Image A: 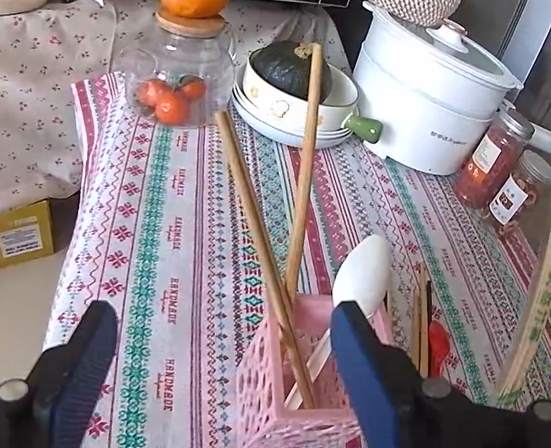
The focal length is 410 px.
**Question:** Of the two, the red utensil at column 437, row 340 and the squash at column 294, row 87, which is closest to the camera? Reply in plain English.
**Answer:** That's the red utensil.

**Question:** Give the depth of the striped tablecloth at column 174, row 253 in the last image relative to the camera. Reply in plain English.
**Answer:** Roughly 34.0 centimeters from the viewpoint.

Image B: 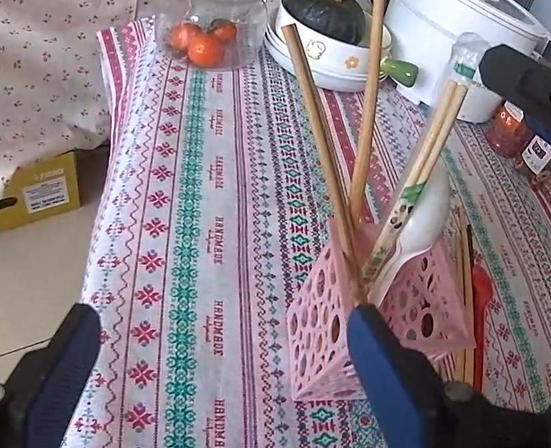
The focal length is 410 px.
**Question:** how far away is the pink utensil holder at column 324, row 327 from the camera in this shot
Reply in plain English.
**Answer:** I'd say 21.6 centimeters.

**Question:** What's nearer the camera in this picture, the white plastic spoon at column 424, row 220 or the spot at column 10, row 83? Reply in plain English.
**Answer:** It looks like the white plastic spoon at column 424, row 220 is nearer.

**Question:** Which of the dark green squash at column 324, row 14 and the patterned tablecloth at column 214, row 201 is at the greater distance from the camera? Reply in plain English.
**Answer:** The dark green squash, I'd say.

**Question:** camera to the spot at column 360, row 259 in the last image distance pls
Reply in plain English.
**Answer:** Roughly 22.8 centimeters from the viewpoint.

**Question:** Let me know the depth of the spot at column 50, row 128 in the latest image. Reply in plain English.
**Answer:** Its depth is about 54.4 centimeters.

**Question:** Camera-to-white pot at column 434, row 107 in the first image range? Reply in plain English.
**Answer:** I'd estimate 47.5 centimeters.

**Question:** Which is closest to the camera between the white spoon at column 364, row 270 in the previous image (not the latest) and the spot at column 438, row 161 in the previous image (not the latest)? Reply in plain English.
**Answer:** The white spoon at column 364, row 270 in the previous image (not the latest) is closest.

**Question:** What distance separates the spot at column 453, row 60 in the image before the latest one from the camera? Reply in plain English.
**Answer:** Looks like 42.8 centimeters.

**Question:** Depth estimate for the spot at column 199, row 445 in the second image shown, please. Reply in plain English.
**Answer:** I'd say 21.4 centimeters.

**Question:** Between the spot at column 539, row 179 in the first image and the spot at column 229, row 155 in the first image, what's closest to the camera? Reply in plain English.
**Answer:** The closer one is the spot at column 229, row 155 in the first image.

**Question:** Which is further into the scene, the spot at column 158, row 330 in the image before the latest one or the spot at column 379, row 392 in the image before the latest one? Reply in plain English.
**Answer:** That would be the spot at column 158, row 330 in the image before the latest one.

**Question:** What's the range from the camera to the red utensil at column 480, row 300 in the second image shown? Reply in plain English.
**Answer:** That's 33.6 centimeters.

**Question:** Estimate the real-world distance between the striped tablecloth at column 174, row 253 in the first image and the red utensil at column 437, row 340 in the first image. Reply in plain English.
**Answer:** 25.4 centimeters

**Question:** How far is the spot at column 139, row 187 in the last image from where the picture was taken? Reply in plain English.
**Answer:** Somewhere near 31.7 centimeters.

